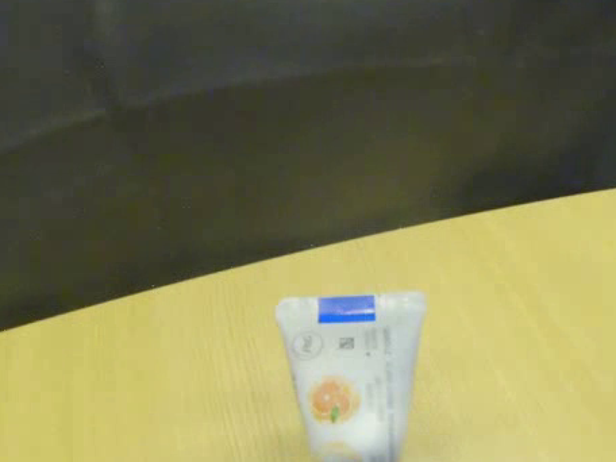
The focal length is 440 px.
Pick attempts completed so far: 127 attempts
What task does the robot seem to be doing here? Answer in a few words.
Possibly reaching for an item

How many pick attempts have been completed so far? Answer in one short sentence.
127 attempts have been completed so far.

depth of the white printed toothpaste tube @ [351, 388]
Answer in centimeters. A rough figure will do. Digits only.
10

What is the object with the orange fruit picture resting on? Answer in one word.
Table

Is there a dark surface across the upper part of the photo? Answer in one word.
Yes

